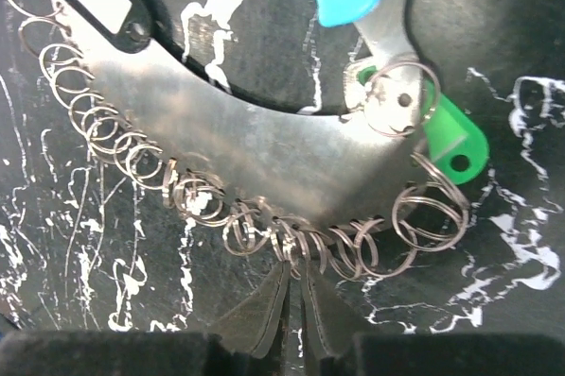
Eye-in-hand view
Q: Measure how far the bright blue handle is from the gripper's fingertips. Measure in metres. Number only.
A: 0.093
